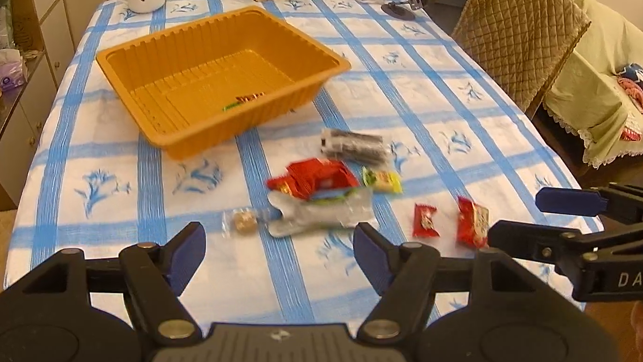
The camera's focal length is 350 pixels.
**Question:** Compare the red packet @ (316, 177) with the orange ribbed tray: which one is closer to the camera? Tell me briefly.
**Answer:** The red packet, it seems.

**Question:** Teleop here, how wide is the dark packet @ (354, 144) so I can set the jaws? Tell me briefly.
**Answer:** roughly 3.7 cm

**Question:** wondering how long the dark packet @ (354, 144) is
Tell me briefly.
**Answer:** I'd guess 8.4 cm.

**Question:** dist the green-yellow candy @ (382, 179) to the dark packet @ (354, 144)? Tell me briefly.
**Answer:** 5.3 cm or so.

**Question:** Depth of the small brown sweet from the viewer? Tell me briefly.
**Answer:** 32.6 cm or so.

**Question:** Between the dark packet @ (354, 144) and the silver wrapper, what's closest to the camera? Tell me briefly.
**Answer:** It's the silver wrapper.

